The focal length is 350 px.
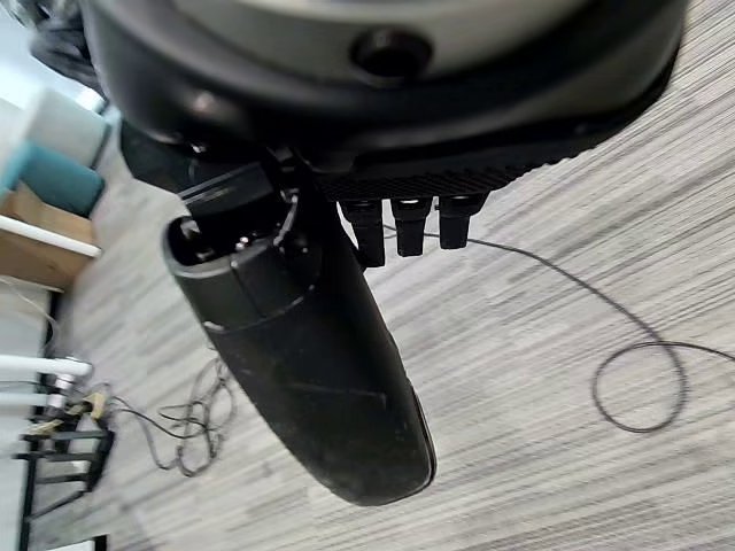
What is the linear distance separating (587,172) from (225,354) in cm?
86.6

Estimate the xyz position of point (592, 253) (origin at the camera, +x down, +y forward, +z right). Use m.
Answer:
(-0.067, 0.685, 0.448)

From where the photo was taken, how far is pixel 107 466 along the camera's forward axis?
3.919 ft

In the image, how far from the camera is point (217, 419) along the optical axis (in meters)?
1.030

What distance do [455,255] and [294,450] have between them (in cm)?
81.5

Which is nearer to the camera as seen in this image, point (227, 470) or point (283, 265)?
point (283, 265)

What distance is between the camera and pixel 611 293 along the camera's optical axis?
65.0 cm

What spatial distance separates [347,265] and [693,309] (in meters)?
0.751

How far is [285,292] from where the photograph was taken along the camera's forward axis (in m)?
0.067

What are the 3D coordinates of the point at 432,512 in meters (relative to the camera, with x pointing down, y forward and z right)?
(0.444, 0.683, 0.132)

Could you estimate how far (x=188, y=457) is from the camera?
1041 millimetres

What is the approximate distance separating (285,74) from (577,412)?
74.9cm

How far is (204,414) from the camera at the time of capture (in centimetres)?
105.8

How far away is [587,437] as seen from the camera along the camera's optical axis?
0.609m

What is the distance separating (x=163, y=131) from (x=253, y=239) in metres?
0.021

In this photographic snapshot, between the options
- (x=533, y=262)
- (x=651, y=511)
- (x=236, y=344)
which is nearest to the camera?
(x=236, y=344)

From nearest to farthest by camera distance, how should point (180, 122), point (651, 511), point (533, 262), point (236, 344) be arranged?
1. point (180, 122)
2. point (236, 344)
3. point (651, 511)
4. point (533, 262)

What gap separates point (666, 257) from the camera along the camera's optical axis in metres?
0.620

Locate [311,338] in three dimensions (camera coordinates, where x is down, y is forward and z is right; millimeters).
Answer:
(11, 73, -11)

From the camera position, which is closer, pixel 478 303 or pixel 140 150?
pixel 140 150

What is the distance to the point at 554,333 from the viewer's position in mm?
689

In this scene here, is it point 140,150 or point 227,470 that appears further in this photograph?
point 227,470

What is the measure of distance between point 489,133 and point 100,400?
1.728 metres
